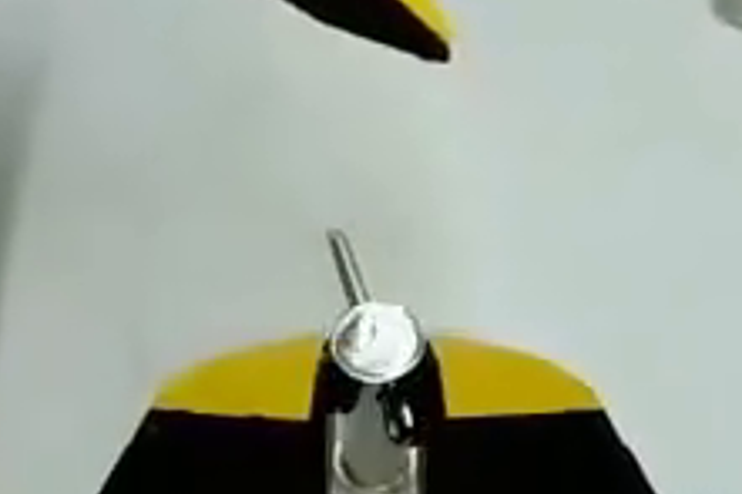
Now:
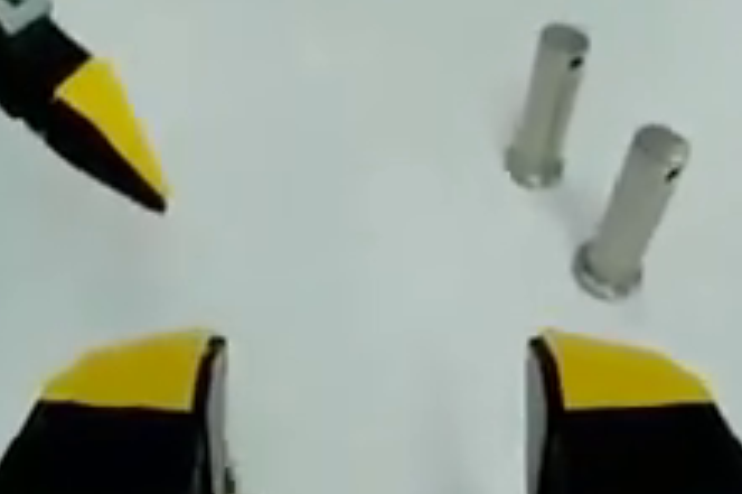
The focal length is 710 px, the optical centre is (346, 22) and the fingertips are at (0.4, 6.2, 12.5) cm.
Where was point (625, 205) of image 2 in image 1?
out of view
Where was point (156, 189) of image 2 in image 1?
[437, 33]
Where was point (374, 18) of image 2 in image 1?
out of view
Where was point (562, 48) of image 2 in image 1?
out of view
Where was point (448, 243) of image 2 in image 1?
[684, 89]
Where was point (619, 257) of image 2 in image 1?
out of view
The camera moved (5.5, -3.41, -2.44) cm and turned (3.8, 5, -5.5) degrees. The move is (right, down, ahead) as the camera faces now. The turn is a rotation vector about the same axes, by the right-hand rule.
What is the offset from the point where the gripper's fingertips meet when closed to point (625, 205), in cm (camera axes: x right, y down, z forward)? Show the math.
In image 1: out of view, so can't triangulate
Depth: about 21.1 cm
Right of the camera: about 9.0 cm
Down from the camera: about 5.9 cm
Offset = (right, down, depth) - fingertips = (9.0, 5.9, 21.1) - (0.4, 6.2, 12.5) = (8.6, -0.3, 8.6) cm
Would closing now pinch that exact spot? no
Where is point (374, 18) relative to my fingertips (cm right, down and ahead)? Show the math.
In image 1: out of view, so can't triangulate
Depth: about 37.8 cm
Right of the camera = (x - centre x) * depth / focal length = (374 - 346) * 37.8 / 710 = 1.5 cm
Down from the camera = (y - centre y) * depth / focal length = (18 - 22) * 37.8 / 710 = -0.2 cm
Offset = (right, down, depth) - fingertips = (1.5, -0.2, 37.8) - (0.4, 6.2, 12.5) = (1.1, -6.4, 25.3) cm
Would closing now pinch that exact spot? no
